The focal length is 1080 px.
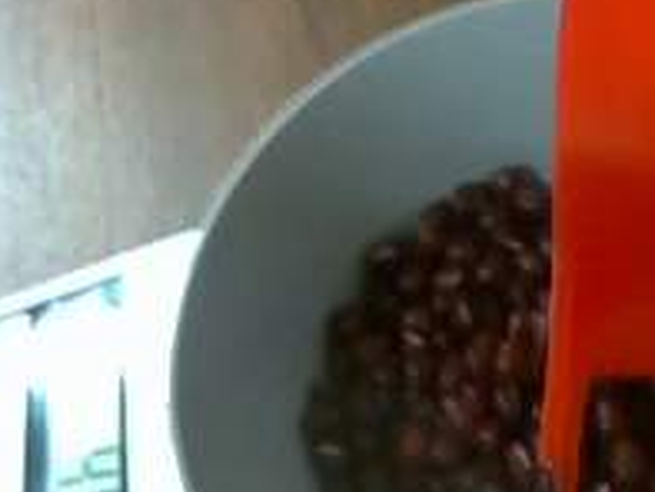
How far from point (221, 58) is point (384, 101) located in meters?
0.135

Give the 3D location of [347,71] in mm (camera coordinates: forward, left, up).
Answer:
(189, -4, 30)

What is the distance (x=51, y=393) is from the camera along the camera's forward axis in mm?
259

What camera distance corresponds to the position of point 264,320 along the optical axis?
18.8 cm

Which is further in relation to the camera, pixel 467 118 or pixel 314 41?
pixel 314 41

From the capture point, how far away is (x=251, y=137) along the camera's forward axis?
0.993ft

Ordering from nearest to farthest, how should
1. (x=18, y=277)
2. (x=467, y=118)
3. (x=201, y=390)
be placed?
(x=201, y=390) < (x=467, y=118) < (x=18, y=277)

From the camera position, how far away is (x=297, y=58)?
1.026 ft

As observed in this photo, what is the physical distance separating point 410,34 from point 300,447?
0.072 metres

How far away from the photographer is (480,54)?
7.62 inches

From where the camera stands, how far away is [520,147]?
8.18 inches

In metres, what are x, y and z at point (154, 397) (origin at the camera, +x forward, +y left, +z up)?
(0.247, 0.035, -0.032)

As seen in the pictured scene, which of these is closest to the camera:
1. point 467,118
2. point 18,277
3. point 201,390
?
point 201,390

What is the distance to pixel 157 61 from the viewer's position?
1.073 feet

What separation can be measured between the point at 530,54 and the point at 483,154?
0.023 m

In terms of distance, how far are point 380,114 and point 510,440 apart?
0.202 feet

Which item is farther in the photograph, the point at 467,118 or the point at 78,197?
the point at 78,197

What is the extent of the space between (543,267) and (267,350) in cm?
5.2

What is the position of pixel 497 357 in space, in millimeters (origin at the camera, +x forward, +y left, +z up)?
(191, -30, -20)

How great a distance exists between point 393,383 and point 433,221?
32 mm

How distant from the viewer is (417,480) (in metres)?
0.187

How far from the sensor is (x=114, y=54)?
0.334 m
